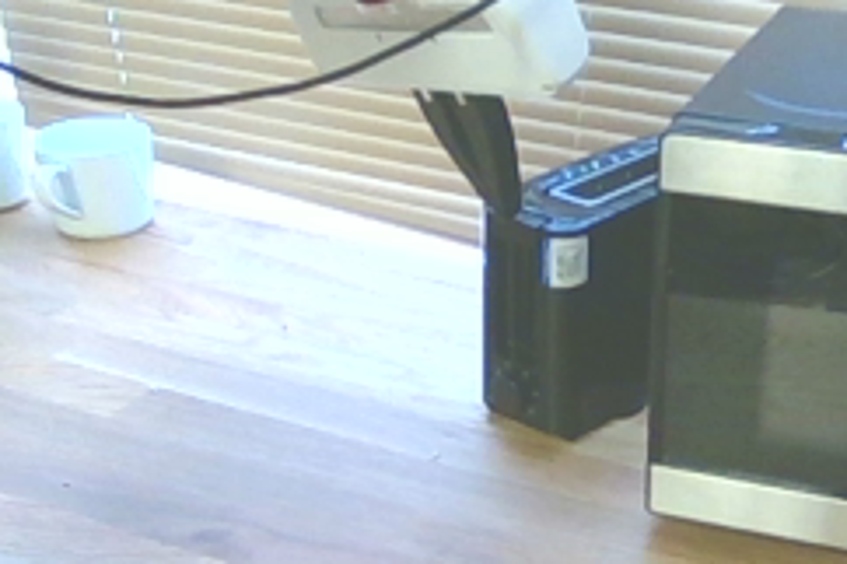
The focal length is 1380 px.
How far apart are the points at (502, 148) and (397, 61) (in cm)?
7.7
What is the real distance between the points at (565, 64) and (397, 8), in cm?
10.7
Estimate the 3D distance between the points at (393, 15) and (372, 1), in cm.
2.6
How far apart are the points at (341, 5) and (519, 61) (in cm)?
13.0
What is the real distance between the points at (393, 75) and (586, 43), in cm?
13.2
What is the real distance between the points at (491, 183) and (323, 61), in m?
0.12
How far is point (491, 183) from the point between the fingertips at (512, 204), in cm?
2.7
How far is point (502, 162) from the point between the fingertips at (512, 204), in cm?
4.3
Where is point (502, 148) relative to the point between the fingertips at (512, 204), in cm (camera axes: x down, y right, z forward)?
-2.5, -0.4, -4.3
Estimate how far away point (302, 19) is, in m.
0.80
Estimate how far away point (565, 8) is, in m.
0.70
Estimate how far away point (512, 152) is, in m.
0.81
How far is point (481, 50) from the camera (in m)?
0.72
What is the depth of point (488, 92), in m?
0.77
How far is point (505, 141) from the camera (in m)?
0.80
